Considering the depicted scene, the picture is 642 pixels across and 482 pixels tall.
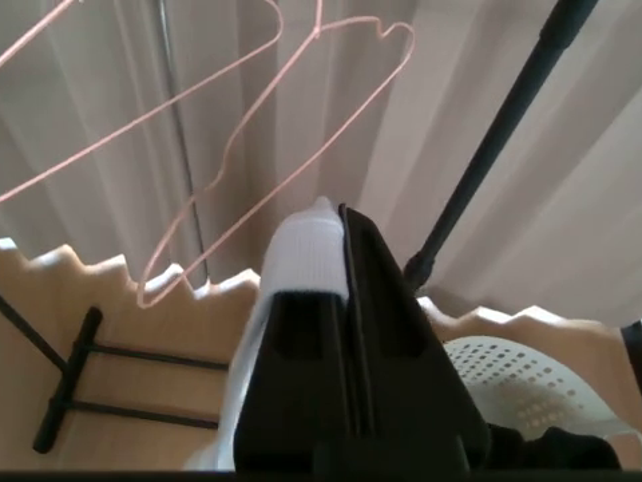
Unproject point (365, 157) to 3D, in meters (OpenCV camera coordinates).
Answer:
(0.093, -0.176, 0.924)

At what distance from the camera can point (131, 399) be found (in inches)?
47.06

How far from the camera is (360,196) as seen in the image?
101.2cm

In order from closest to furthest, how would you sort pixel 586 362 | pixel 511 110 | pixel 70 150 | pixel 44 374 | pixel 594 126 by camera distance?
pixel 511 110
pixel 594 126
pixel 70 150
pixel 44 374
pixel 586 362

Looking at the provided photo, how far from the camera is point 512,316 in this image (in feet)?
4.772

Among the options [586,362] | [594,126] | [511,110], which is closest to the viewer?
[511,110]

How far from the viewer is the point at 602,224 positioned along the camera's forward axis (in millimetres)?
1035

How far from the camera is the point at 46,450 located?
3.574 ft

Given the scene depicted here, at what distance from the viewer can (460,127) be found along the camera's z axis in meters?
0.872

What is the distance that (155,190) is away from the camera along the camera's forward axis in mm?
1106

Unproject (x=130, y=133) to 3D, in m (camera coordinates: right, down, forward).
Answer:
(-0.420, -0.237, 0.939)

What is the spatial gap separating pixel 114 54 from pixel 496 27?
0.667 metres

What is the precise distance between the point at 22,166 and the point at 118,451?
772 mm

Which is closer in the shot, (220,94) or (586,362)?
(220,94)

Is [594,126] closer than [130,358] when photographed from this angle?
Yes

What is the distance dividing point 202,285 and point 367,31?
0.958 meters

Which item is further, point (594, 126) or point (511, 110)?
point (594, 126)

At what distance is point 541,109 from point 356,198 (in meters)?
0.407

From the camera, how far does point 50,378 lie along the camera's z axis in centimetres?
119.7

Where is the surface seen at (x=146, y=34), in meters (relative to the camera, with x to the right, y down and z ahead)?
(-0.293, -0.347, 0.716)

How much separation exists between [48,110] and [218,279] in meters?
0.683

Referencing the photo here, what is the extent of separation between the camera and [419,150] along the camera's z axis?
93.9 centimetres

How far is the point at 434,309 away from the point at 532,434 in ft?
1.447
